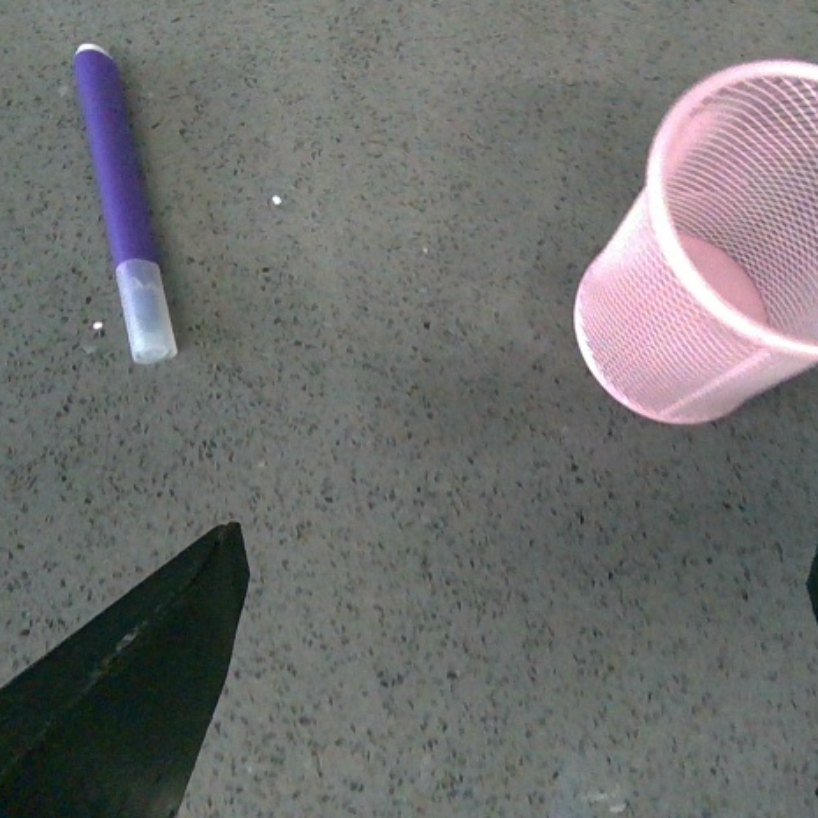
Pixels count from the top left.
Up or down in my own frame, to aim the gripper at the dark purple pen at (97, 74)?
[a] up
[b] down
a
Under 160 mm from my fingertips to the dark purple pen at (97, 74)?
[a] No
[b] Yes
a
